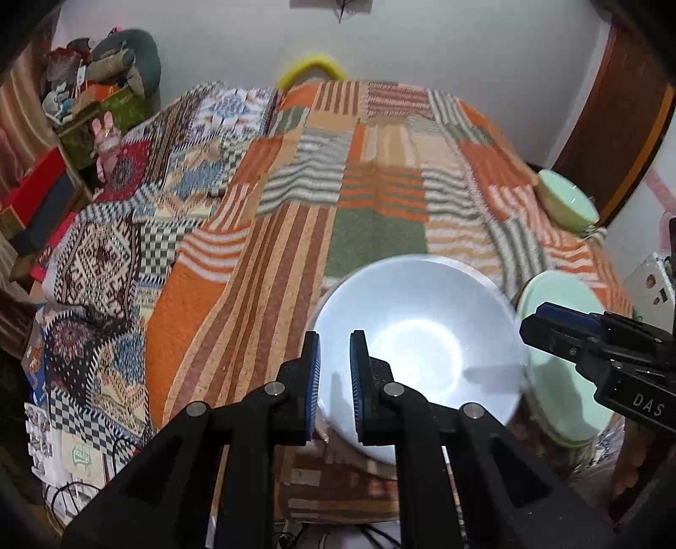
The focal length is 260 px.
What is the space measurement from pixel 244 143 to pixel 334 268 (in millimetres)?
409

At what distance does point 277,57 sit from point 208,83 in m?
0.693

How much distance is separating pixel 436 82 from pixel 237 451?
178.2 cm

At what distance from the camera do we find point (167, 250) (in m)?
0.388

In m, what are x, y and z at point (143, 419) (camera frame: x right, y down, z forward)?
(-0.264, 0.199, 0.233)

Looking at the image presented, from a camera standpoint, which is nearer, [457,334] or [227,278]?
[457,334]

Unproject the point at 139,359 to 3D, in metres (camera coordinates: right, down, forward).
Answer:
(-0.299, 0.129, 0.289)

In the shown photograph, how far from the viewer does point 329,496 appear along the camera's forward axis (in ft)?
0.418

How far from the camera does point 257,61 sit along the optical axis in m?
0.992

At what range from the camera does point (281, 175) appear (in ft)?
1.212

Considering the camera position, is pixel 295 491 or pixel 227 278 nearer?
pixel 295 491

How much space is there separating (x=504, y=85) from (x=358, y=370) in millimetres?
2040

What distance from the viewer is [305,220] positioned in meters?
0.288

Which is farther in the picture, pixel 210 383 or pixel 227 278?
pixel 227 278

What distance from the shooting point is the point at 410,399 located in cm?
7.2

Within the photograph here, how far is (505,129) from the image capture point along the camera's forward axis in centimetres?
147.4

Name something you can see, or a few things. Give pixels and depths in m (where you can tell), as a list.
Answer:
- striped orange patchwork blanket (338, 190): 0.324 m
- pale blue bowl (423, 337): 0.174 m
- wooden door (613, 126)

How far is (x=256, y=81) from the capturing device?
3.585 feet
